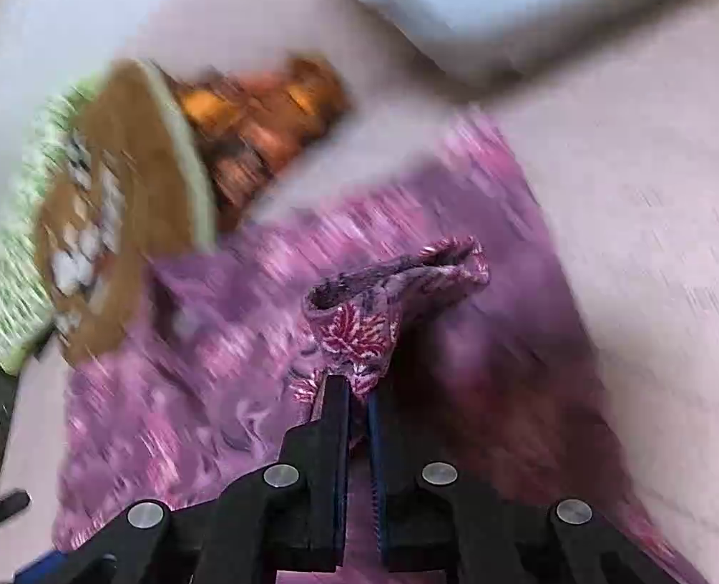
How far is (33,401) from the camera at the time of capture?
586 mm

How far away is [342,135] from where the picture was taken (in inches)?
13.97

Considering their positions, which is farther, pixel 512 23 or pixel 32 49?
pixel 32 49

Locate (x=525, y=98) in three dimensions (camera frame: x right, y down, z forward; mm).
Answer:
(100, -115, 234)

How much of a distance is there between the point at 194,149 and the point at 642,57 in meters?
0.336

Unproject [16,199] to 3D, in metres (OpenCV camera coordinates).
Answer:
(-0.532, -0.138, 0.524)

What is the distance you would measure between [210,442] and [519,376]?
16.9cm

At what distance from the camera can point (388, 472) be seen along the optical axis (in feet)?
0.266

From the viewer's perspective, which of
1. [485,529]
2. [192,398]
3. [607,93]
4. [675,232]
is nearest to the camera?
[485,529]

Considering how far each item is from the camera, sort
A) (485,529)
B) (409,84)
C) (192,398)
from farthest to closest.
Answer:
(409,84)
(192,398)
(485,529)

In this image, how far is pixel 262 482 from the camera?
0.254 feet

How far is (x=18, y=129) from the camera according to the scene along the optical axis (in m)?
0.702

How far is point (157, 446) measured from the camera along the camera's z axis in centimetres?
24.5

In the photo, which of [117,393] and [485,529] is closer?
[485,529]

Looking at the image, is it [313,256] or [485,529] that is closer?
[485,529]

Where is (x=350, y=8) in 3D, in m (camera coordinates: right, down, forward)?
(-0.006, -0.219, 0.292)

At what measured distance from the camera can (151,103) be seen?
1.152 feet

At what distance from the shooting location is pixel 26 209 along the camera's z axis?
507mm

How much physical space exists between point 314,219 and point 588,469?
0.202 meters

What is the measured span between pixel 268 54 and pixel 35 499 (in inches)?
23.02

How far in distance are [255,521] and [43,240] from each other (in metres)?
0.604

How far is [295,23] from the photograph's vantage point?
0.317 meters

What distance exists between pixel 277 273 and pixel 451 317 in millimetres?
126
